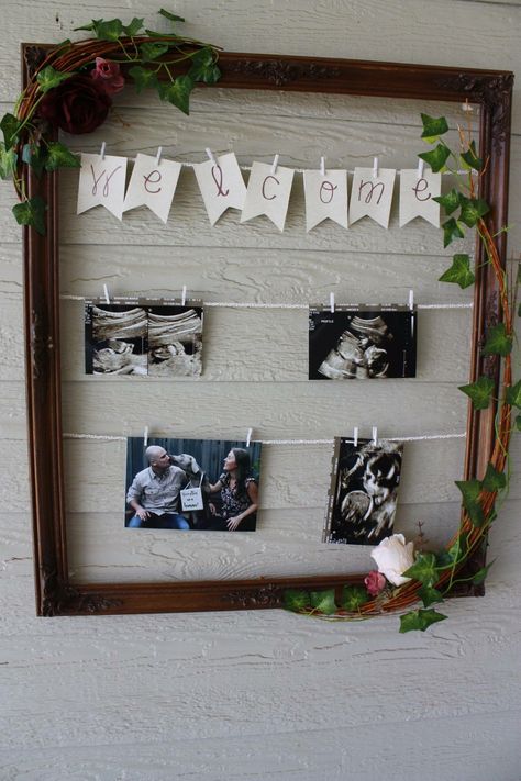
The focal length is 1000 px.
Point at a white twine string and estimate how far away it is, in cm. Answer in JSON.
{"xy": [277, 307], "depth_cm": 114.2}
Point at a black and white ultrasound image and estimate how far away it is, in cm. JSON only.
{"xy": [363, 491], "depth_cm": 117.1}
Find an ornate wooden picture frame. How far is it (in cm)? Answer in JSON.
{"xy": [48, 330], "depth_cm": 108.2}
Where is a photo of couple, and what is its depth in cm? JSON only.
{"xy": [192, 484], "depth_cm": 114.2}
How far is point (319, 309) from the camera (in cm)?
114.3
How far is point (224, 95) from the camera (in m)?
1.111
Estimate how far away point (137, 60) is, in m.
1.054
